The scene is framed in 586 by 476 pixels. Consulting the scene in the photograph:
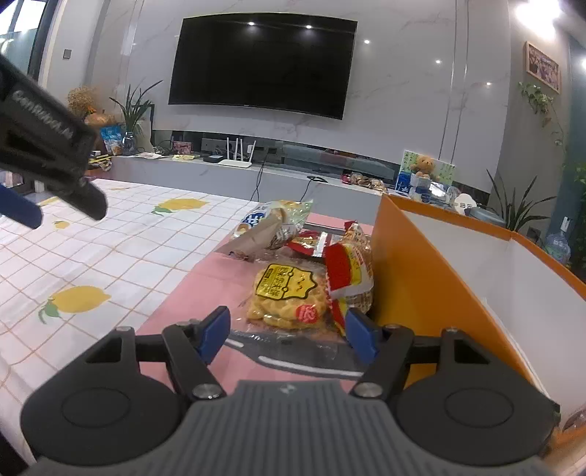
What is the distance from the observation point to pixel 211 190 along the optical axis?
5.235 ft

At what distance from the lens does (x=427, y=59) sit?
1287mm

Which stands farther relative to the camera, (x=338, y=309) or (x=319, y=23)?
(x=319, y=23)

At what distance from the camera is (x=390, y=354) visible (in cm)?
7.3

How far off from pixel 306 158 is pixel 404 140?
649 mm

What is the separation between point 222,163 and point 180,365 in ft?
5.401

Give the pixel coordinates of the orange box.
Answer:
(410, 278)

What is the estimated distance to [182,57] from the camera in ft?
4.705

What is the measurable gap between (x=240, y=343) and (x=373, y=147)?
5.398 ft

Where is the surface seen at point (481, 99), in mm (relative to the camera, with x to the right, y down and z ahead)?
(1287, -987, 1304)

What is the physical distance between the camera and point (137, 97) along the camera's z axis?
1.663 m

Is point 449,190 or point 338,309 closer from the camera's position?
point 338,309

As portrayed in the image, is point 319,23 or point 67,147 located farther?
point 319,23

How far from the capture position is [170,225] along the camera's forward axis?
1.329 feet

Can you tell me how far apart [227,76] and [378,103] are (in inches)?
37.52

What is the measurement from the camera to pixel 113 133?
1624 mm

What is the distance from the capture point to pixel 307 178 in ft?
5.016

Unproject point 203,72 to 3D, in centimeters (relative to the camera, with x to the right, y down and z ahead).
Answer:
(-55.8, -112.9, 146.8)
